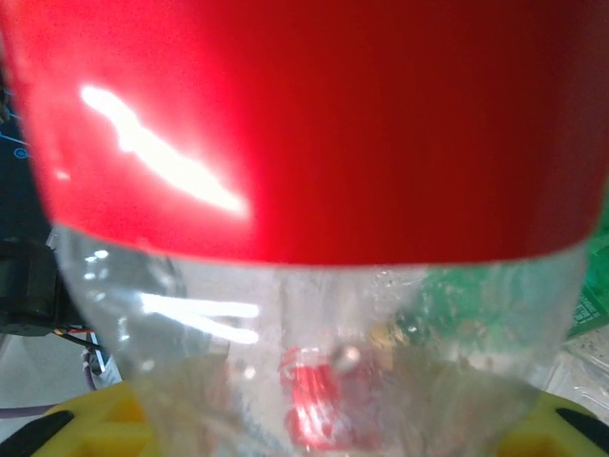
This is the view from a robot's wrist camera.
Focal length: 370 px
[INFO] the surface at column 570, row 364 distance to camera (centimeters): 17.1
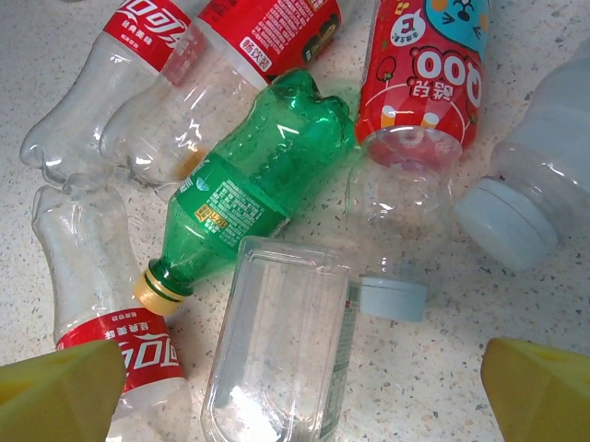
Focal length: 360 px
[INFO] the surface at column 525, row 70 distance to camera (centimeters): 20.1
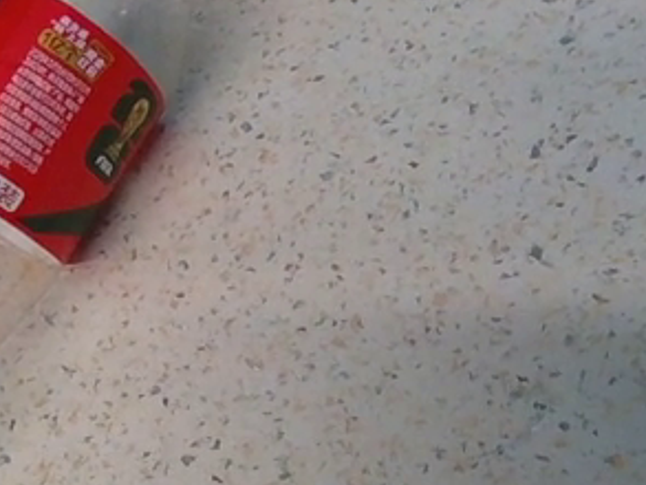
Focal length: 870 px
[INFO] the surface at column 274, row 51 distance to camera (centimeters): 30.5
